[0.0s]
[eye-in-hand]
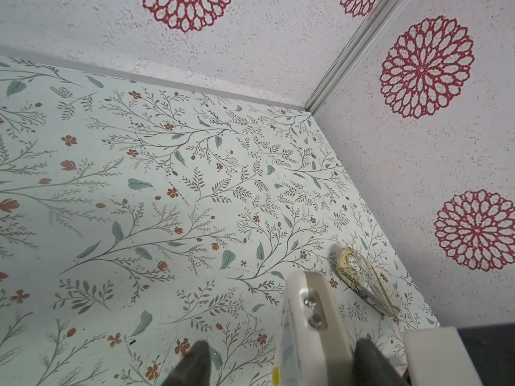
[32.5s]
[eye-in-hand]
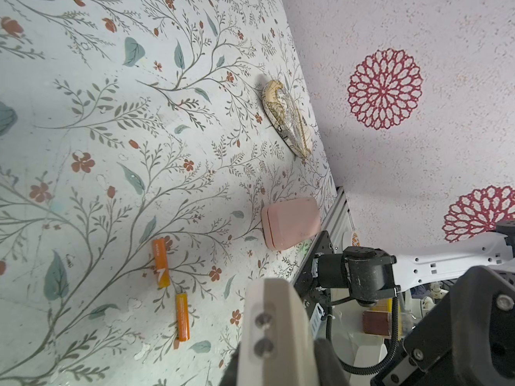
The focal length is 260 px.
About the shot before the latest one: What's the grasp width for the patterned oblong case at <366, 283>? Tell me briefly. Something like 5.7 centimetres.
